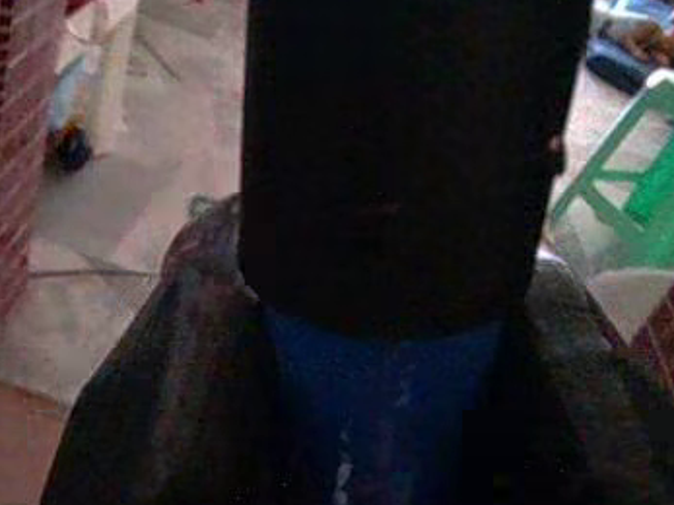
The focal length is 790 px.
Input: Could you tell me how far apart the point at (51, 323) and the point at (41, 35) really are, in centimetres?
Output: Approx. 45.0 cm
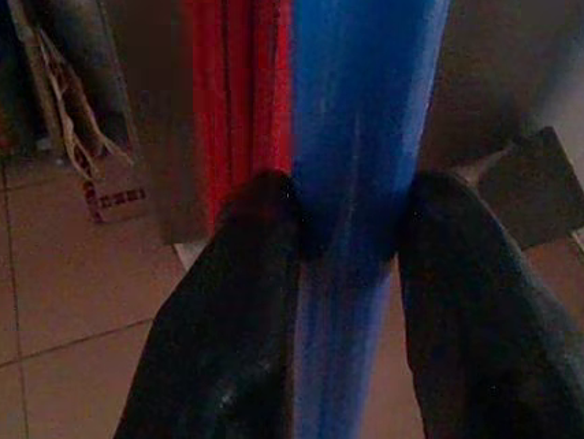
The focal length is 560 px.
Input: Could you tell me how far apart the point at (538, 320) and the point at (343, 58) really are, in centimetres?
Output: Approx. 4.0 cm
